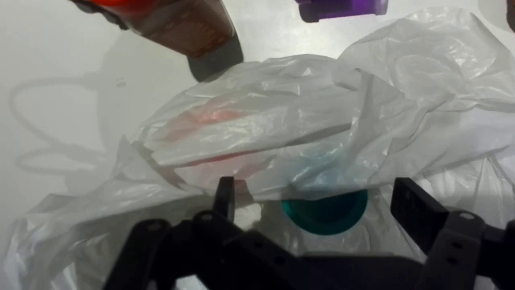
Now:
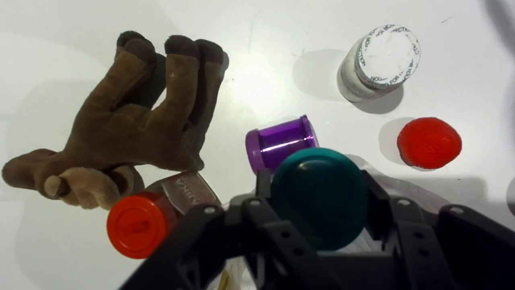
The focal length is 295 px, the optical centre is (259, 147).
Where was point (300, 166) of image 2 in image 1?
moved
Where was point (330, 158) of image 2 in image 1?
moved
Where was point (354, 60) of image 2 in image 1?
out of view
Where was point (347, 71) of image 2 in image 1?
out of view
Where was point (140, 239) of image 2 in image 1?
out of view
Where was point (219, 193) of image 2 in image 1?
[241, 30]
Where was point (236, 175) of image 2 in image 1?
[267, 11]
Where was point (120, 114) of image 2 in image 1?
out of view
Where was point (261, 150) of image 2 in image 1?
out of view
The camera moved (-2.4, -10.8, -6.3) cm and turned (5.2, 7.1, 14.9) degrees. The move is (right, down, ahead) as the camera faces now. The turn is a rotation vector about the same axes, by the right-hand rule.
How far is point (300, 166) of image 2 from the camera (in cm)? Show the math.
In image 1: it moved, so can't triangulate
Estimated depth ≈ 15.4 cm
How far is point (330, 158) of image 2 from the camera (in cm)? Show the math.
In image 1: it moved, so can't triangulate
Estimated depth ≈ 15.2 cm
